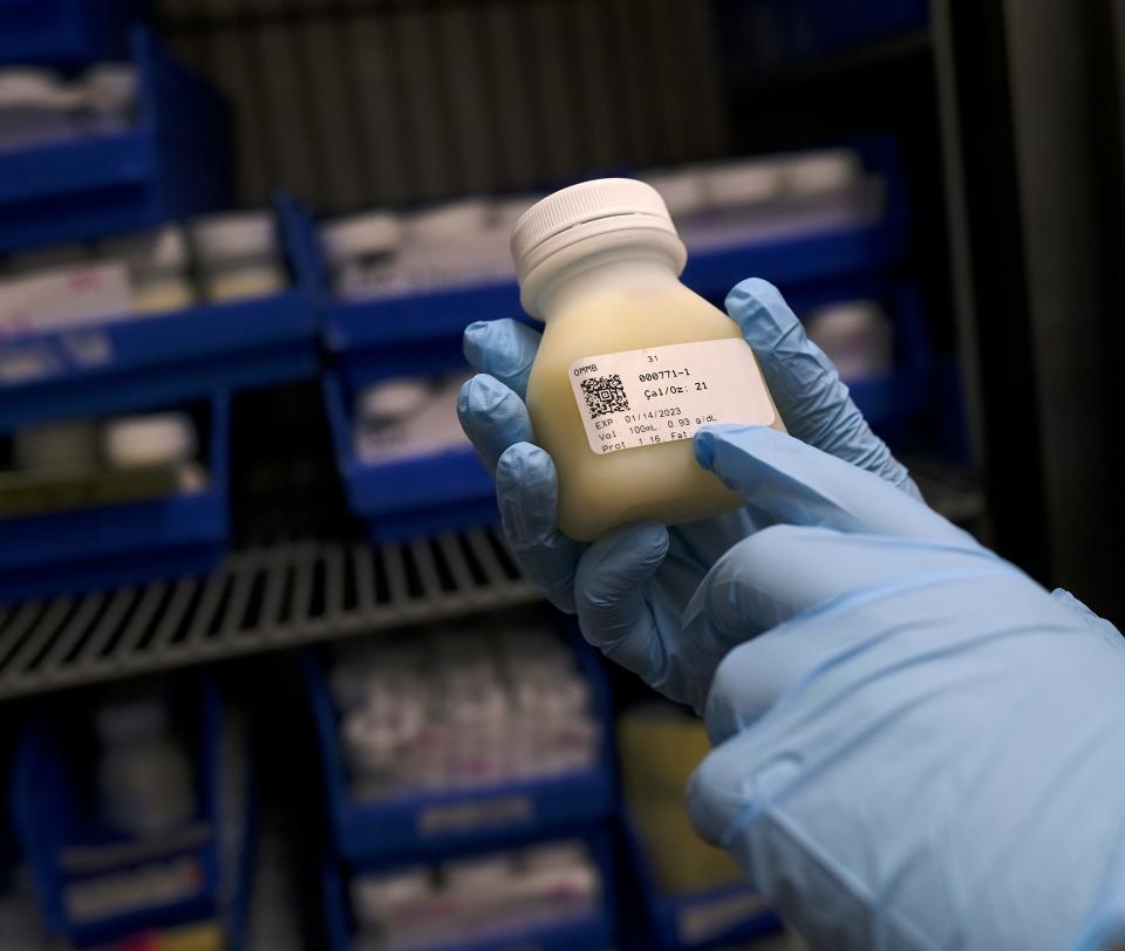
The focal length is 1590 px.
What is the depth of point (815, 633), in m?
0.404
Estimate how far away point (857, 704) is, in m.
0.391
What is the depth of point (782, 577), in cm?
41.2
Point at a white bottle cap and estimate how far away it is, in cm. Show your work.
Position in the image: (587, 219)
Edges: (512, 239), (663, 199)
Apparent size = √((663 − 512)² + (239 − 199)²) = 156 px
True size ≈ 4.3 cm
Distance = focal length × true size ÷ apparent size = 1590 × 4.3 ÷ 156 = 43.8 cm
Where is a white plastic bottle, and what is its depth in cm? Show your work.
Position in the image: (628, 361)
Edges: (586, 182), (667, 522)
Apparent size = √((667 − 586)² + (522 − 182)²) = 350 px
True size ≈ 9.4 cm
Distance = focal length × true size ÷ apparent size = 1590 × 9.4 ÷ 350 = 42.7 cm
